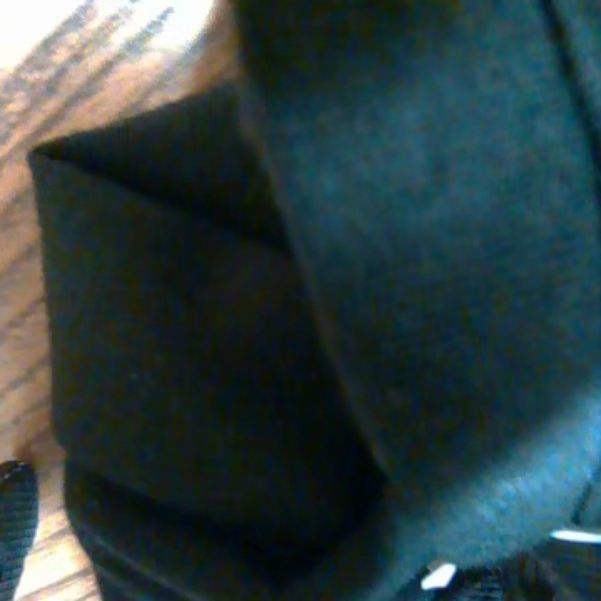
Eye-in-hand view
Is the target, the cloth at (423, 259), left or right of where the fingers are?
right
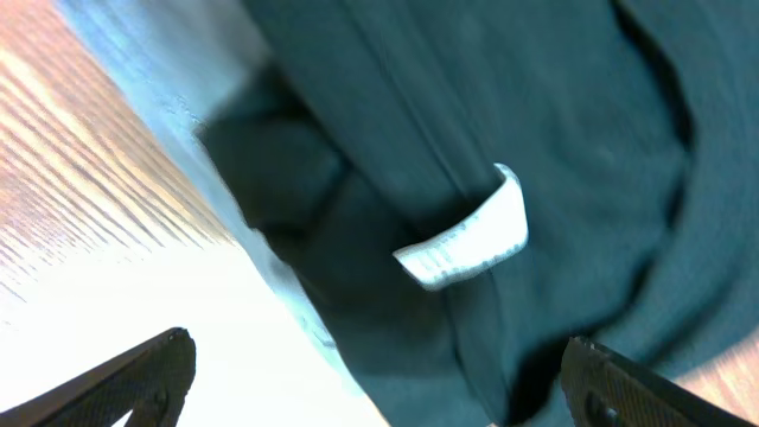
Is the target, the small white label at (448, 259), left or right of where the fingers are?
right
